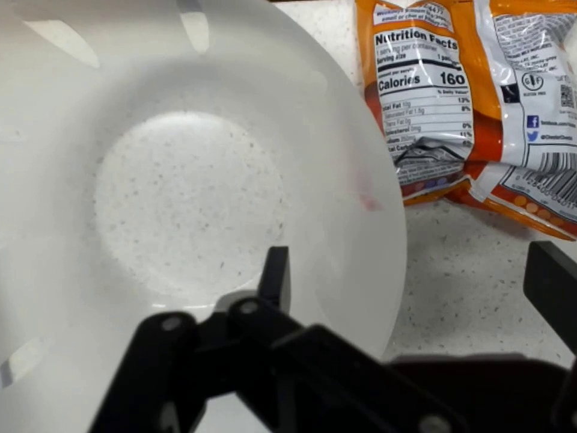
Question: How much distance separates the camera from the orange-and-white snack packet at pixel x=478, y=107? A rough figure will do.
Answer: 19 cm

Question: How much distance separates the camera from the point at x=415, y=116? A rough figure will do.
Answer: 19 cm

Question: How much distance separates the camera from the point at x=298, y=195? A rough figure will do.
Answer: 24 cm

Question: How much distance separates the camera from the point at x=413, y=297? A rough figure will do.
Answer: 25 cm

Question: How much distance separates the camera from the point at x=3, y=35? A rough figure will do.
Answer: 17 cm

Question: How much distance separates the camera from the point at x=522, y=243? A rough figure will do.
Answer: 24 cm

